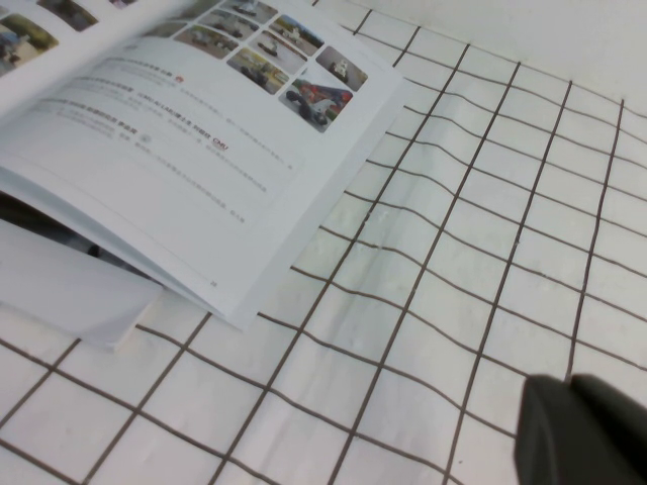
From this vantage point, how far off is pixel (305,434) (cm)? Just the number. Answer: 29.4
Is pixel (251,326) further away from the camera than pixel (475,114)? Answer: No
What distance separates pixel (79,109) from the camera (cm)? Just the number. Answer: 36.9
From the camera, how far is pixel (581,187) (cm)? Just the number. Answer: 44.9
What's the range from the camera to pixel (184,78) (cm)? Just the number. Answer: 40.9
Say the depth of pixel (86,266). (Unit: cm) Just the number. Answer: 32.8
